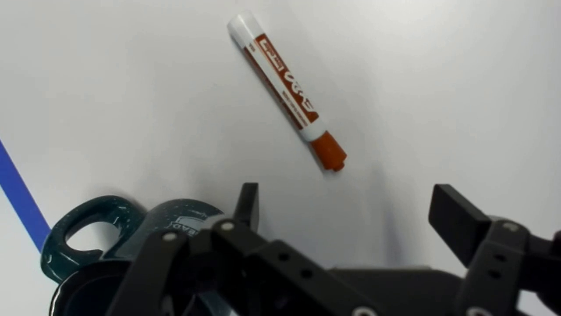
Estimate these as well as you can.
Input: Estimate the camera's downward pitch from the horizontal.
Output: 71°
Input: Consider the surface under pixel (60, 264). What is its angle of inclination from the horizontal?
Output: 34°
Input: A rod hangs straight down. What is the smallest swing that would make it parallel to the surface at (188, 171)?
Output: 90°
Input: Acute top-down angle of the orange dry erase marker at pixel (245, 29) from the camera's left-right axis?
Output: 54°
